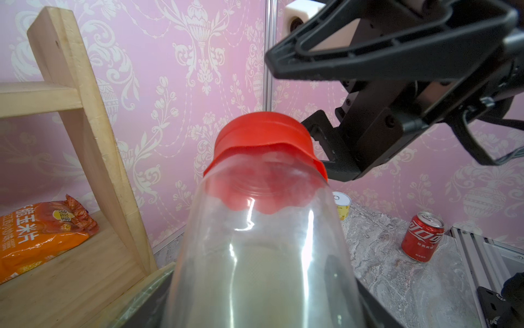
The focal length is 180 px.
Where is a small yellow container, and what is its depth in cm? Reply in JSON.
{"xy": [342, 201], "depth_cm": 62.8}
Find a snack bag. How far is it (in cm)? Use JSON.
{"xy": [46, 228], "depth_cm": 25.4}
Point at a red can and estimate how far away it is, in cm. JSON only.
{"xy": [424, 233], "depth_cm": 46.1}
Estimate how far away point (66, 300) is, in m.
0.21
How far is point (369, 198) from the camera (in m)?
0.73
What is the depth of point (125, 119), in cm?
41.9
